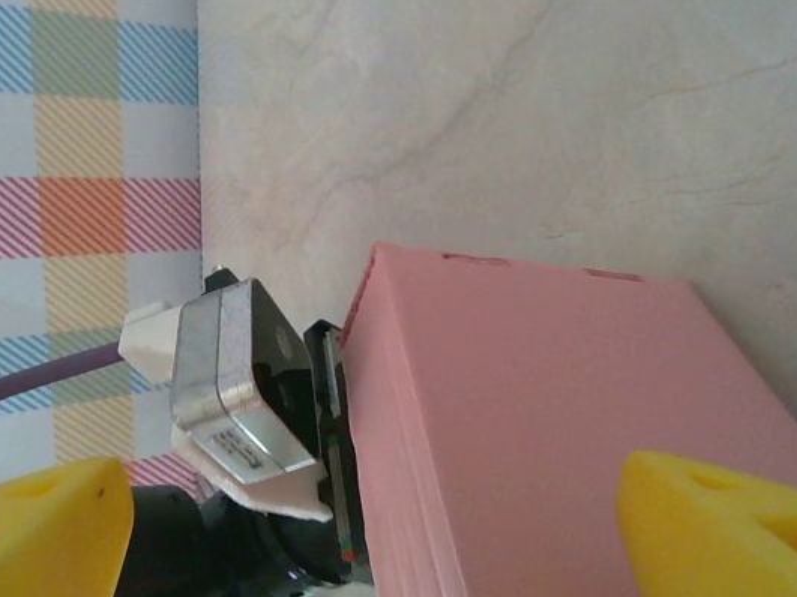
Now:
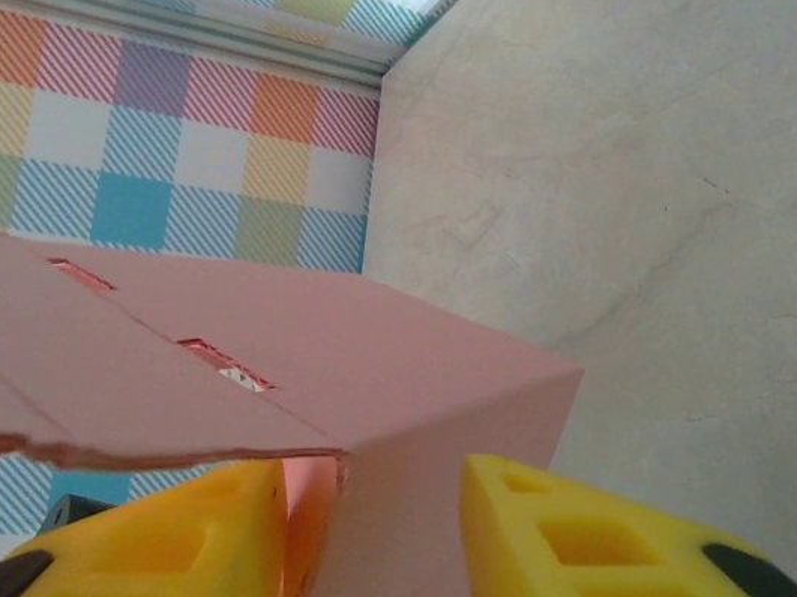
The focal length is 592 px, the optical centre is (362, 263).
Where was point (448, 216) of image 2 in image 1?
[279, 15]
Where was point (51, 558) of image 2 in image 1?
on the gripper
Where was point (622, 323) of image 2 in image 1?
[474, 125]
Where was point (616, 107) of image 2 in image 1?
out of view
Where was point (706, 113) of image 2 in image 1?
out of view
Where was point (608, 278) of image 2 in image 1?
[458, 69]
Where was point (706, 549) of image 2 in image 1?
on the gripper
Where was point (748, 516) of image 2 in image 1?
hidden
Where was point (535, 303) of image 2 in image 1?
[378, 112]
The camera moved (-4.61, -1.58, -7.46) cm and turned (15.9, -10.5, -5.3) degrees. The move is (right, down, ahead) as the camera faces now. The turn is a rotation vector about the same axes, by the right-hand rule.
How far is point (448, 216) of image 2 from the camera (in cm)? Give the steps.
Same point in image 1: (279, 15)
Lens distortion: small
Without the rotation = (279, 15) rotated by (-15.9, 10.5, 5.3) degrees = (405, 192)
Parallax in x = 405 - 448 = -43 px
Pixels from centre = 405 - 362 = 43 px
Depth = (focal length × move right - pixels from centre × move ahead) / parallax = (592 × (-4.61) - 43 × (-7.46)) / (-43) = (-2729.12 - (-320.78)) / (-43) = -2408.34 / (-43) = 56.0 cm
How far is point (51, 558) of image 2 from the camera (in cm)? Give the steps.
Same point in image 1: it moves with the camera, so can't triangulate
Estimated depth ≈ 6.3 cm
